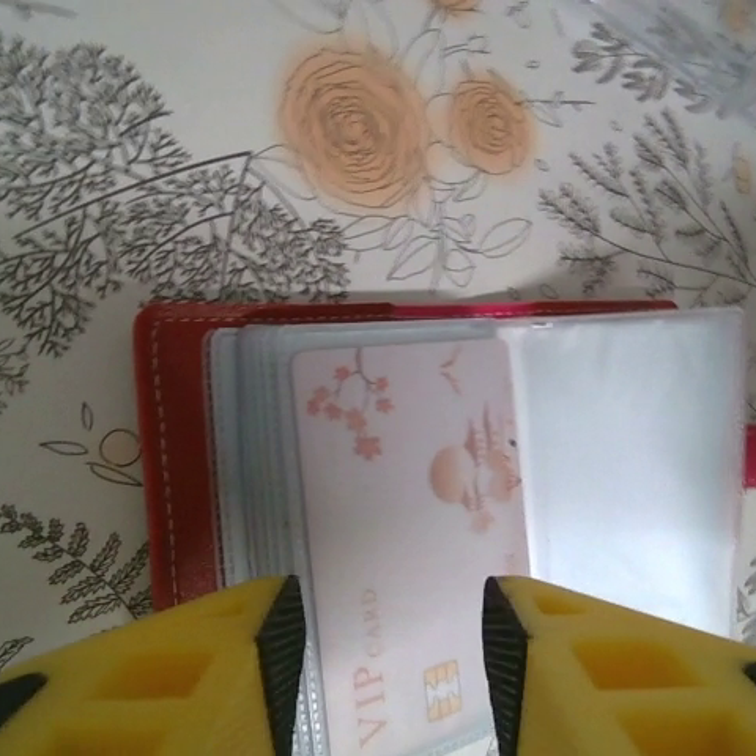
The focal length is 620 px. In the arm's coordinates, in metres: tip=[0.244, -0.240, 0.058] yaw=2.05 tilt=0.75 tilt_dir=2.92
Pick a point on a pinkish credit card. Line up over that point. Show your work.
Pinkish credit card: pixel (408, 473)
Where the gripper would land: (321, 573)
Gap right in the image ≈ 0.019 m
Gap up in the image ≈ 0.018 m
Image right, in the arm's axes = (cos(yaw), sin(yaw)) = (cos(2.05), sin(2.05)) = (-0.461, 0.887)
Image up, in the arm's axes = (-sin(yaw), cos(yaw)) = (-0.887, -0.461)
Move = gap right * image right + gap up * image up = 0.019 * (-0.461, 0.887) + 0.018 * (-0.887, -0.461) = (-0.025, 0.009) m
New position = tip + move = (0.244, -0.240) + (-0.025, 0.009) = (0.219, -0.231) m
Distance to move = sqrt((-0.025)^2 + 0.009^2) = 0.027 m
Lined up before moving (within 0.02 m)? 0.027 >= 0.02, so no
